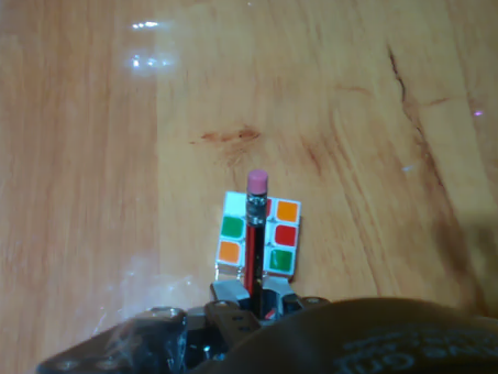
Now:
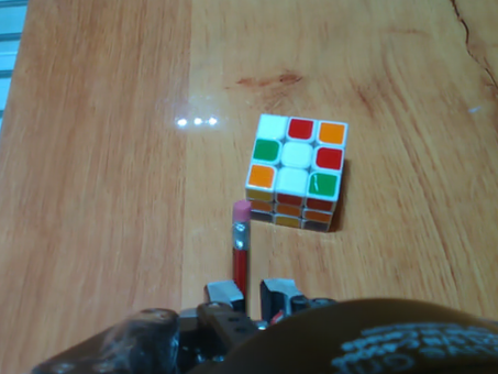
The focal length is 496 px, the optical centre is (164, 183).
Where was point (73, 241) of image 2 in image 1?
[60, 296]
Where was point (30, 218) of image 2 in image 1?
[17, 274]
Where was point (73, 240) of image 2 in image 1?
[60, 295]
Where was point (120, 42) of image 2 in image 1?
[89, 92]
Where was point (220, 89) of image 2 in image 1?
[186, 144]
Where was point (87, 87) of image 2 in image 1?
[60, 140]
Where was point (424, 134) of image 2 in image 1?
[364, 191]
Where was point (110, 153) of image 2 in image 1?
[88, 209]
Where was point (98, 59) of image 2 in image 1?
[69, 111]
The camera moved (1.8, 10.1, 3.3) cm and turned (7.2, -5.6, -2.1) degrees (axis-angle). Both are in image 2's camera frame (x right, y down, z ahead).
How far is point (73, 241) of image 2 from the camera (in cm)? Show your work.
Match in image 1: (60, 296)
Lens distortion: small
Without the rotation = (60, 296) rotated by (-7.2, 5.6, 2.1) degrees = (102, 358)
Parallax in y = 358 - 241 = 117 px
Pixels from centre = 358 - 183 = 175 px
Depth = (focal length * move down - pixels from centre * move ahead) / parallax = (496 * 10.1 - 175 * 3.3) / 117 = (5009.6 - 577.5) / 117 = 4432.1 / 117 = 37.9 cm
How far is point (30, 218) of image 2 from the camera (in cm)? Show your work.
Match in image 1: (17, 274)
Lens distortion: small
Without the rotation = (17, 274) rotated by (-7.2, 5.6, 2.1) degrees = (60, 333)
Parallax in y = 333 - 218 = 115 px
Pixels from centre = 333 - 183 = 150 px
Depth = (focal length * move down - pixels from centre * move ahead) / parallax = (496 * 10.1 - 150 * 3.3) / 115 = (5009.6 - 495) / 115 = 4514.6 / 115 = 39.3 cm
